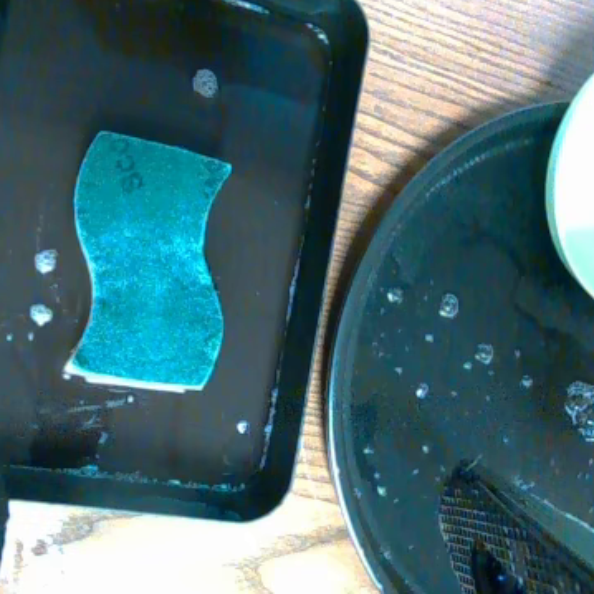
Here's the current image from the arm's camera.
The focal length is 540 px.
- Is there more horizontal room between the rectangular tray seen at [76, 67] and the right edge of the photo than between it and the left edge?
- yes
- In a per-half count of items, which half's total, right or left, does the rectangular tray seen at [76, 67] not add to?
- right
